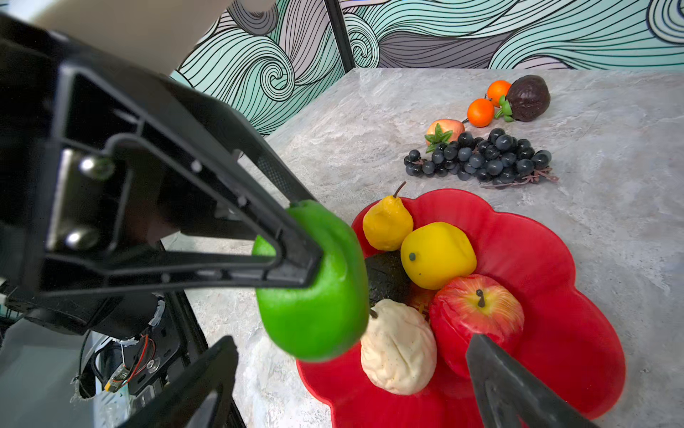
gripper lateral delta to the red flower-shaped fruit bowl at (568,350): 6.4 inches right
sideways alignment to the reddish fruit at (473,306): 3.7 inches right
remaining end effector advance to the red flower-shaped fruit bowl at (568,350): 2.1 inches
gripper-frame vertical shift to the red flower-shaped fruit bowl at (568,350): 3.1 inches down
